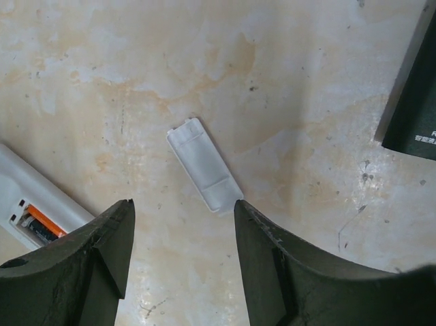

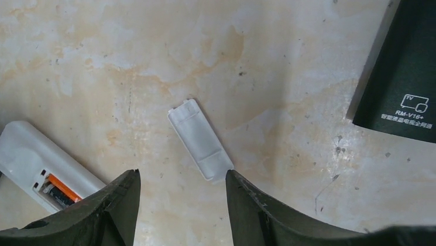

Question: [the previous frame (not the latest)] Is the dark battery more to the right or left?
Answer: left

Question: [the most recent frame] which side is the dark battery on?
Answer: left

